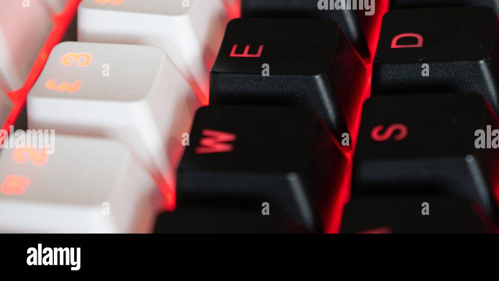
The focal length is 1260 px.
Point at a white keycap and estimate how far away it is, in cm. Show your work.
Location: (116, 100)
Endpoints: (41, 72), (189, 126)
Apparent span = √((189 − 41)² + (126 − 72)²) = 158 px
Actual span ≈ 1.8 cm
Distance = focal length × actual span / apparent span = 1260 × 1.8 / 158 = 14.4 cm
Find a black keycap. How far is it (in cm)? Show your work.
Location: (261, 162)
Endpoints: (185, 151), (343, 174)
Apparent span = √((343 − 185)² + (174 − 151)²) = 160 px
Actual span ≈ 1.7 cm
Distance = focal length × actual span / apparent span = 1260 × 1.7 / 160 = 13.4 cm
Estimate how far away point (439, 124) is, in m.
0.134
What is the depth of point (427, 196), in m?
0.131
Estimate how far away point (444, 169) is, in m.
0.130
